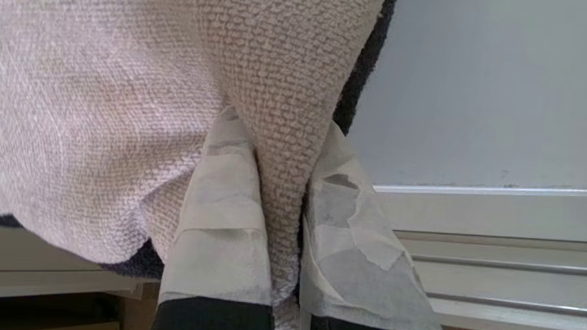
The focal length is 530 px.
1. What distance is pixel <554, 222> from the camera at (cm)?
60.0 cm
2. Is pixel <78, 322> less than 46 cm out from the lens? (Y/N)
N
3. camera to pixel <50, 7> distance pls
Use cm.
13.8 cm
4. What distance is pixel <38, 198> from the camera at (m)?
0.164 m
